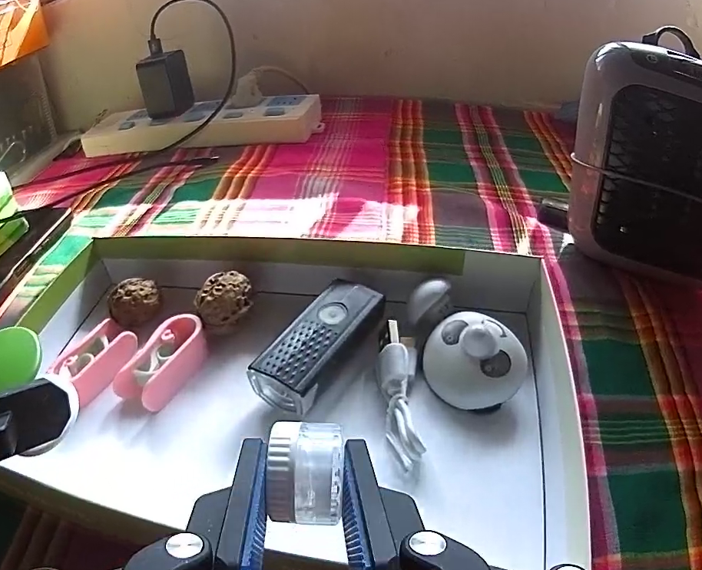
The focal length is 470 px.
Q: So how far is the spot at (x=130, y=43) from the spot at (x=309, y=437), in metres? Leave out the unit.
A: 0.566
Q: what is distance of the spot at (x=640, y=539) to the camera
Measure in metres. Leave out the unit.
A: 0.135
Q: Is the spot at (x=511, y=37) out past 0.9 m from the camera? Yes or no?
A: no
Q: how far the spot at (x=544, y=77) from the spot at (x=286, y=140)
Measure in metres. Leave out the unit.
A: 0.294
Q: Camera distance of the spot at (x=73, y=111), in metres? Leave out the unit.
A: 0.541
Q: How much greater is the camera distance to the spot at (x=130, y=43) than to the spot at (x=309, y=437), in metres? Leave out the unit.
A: 0.374
